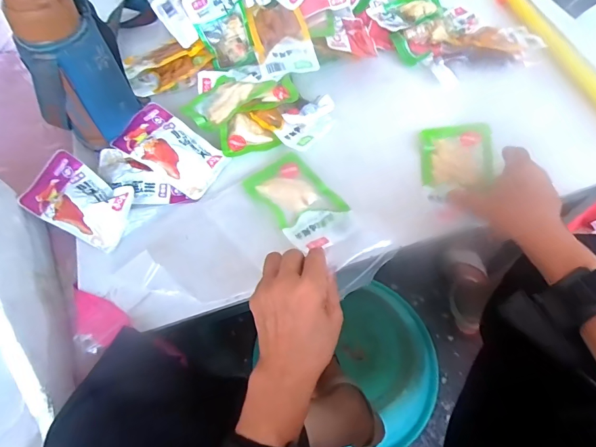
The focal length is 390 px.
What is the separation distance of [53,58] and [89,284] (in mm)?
240

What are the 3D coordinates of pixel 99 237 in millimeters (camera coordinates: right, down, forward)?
(-231, 16, 450)

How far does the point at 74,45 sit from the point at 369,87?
37.2 centimetres

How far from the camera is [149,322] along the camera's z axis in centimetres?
39.6

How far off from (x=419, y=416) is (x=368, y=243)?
50.3 cm

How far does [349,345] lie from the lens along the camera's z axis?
0.702 meters

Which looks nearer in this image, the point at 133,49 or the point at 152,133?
the point at 152,133

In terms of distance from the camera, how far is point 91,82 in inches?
17.18

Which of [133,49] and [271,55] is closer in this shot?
[271,55]

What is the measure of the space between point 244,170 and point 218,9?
0.265 m

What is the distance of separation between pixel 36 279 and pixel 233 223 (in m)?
0.222

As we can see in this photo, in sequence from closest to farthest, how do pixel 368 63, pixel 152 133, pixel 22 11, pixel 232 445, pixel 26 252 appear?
1. pixel 232 445
2. pixel 22 11
3. pixel 26 252
4. pixel 152 133
5. pixel 368 63

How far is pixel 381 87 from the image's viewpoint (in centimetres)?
56.4

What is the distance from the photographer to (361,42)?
1.906 ft

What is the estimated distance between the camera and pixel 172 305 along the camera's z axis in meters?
0.404

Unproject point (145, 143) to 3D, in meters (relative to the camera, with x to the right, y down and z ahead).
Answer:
(-0.188, -0.099, 0.477)

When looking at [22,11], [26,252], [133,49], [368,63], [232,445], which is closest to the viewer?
[232,445]

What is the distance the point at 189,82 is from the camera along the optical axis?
1.889ft

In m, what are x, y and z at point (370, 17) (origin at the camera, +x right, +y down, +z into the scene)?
(0.118, -0.335, 0.626)

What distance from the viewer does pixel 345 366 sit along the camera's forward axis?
693mm

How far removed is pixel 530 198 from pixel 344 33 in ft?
1.179

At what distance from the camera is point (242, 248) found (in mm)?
437
